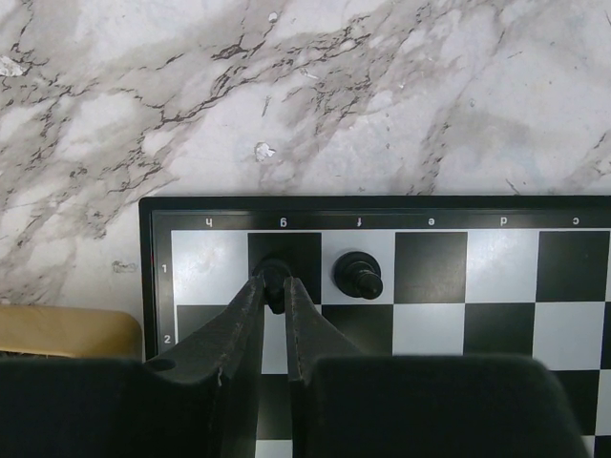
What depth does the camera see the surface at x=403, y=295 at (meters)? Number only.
0.181
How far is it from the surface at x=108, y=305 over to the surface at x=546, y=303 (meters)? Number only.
0.201
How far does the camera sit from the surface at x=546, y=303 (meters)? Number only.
0.184
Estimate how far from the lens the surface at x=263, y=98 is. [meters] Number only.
0.188
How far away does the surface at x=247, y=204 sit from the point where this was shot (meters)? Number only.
0.176
